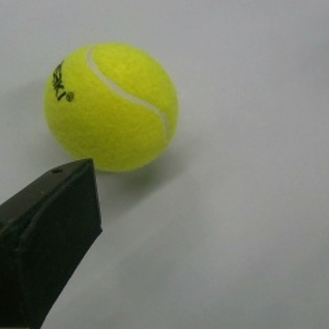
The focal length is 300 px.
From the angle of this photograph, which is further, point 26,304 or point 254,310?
point 254,310

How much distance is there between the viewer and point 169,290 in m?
0.161

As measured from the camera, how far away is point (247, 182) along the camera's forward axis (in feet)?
0.636

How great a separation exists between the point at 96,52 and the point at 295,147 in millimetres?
152

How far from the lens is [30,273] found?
0.218 ft

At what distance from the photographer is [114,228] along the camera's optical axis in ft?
0.561

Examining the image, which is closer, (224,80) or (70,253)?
(70,253)

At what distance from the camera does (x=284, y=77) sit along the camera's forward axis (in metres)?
0.241

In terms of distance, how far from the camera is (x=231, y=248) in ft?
0.571

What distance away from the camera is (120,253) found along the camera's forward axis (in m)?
0.166

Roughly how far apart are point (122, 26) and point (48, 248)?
0.204m

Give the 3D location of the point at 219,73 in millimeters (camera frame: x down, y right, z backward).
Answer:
(-72, 44, -231)

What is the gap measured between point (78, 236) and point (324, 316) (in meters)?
0.159

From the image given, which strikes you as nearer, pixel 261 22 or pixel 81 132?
pixel 81 132

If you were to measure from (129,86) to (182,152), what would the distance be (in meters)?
0.073

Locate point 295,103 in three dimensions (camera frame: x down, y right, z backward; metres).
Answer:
(-0.051, 0.108, -0.231)

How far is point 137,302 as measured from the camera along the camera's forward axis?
0.157m

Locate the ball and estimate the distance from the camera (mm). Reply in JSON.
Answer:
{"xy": [111, 106], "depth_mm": 132}
